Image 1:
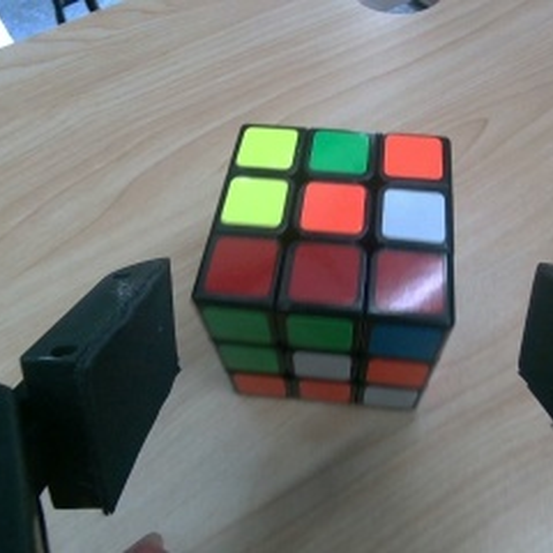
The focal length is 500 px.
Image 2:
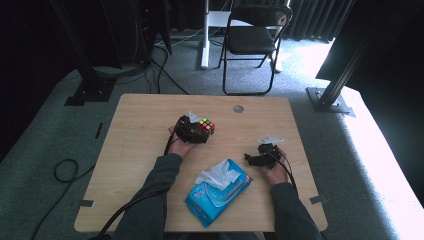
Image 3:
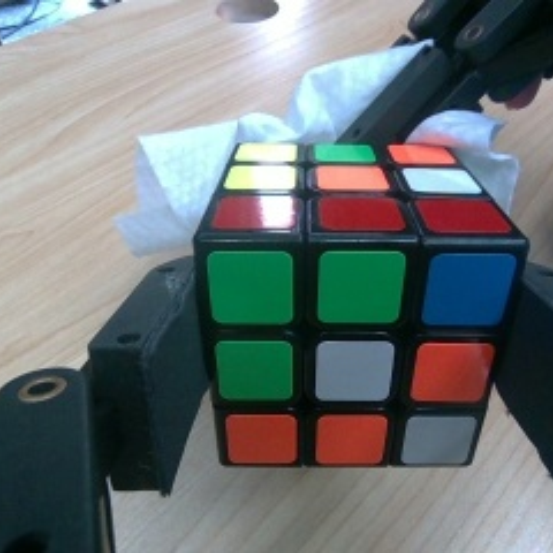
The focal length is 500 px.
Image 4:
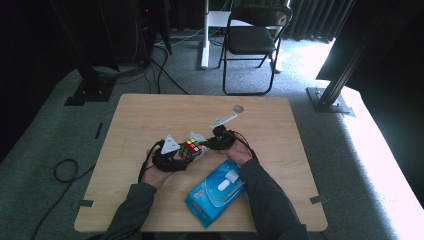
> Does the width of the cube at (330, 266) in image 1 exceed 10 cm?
No
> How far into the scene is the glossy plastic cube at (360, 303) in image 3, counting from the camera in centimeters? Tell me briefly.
Depth: 8.5 cm.
